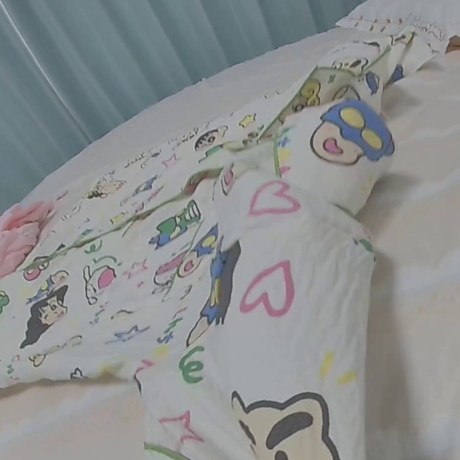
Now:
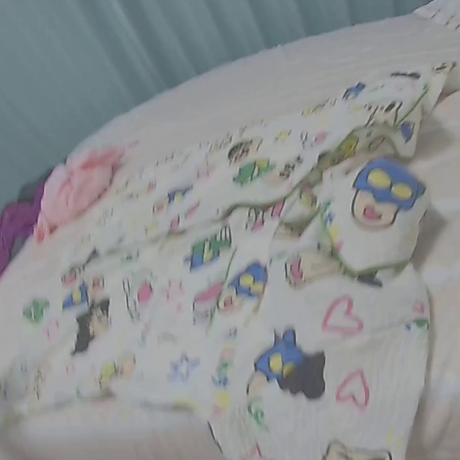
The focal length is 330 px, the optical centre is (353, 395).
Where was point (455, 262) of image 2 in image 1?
[442, 259]
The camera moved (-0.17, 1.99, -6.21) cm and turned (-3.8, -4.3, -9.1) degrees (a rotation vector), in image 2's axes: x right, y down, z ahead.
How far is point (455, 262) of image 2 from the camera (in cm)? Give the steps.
Match in image 1: (442, 259)
Lens distortion: too large to triangulate
Estimated depth ≈ 20.9 cm
